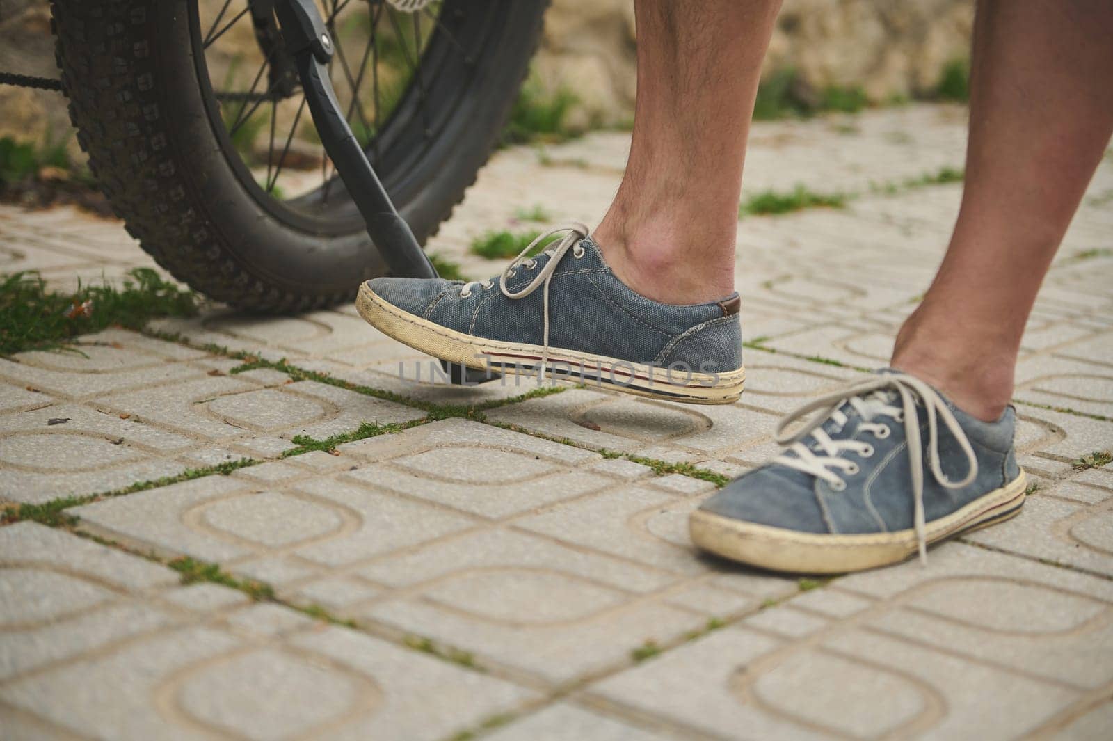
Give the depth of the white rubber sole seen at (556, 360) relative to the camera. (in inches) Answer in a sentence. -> The white rubber sole seen at (556, 360) sits 54.9in from the camera.
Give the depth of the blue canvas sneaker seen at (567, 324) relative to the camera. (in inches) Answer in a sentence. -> The blue canvas sneaker seen at (567, 324) sits 54.8in from the camera.
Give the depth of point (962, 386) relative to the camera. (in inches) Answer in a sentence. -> Point (962, 386) sits 47.8in from the camera.
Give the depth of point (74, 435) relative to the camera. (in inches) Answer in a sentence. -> Point (74, 435) sits 51.5in from the camera.
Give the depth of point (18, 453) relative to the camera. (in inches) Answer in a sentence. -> Point (18, 453) sits 50.0in from the camera.
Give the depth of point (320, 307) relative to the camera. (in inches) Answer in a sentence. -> Point (320, 307) sits 67.2in from the camera.
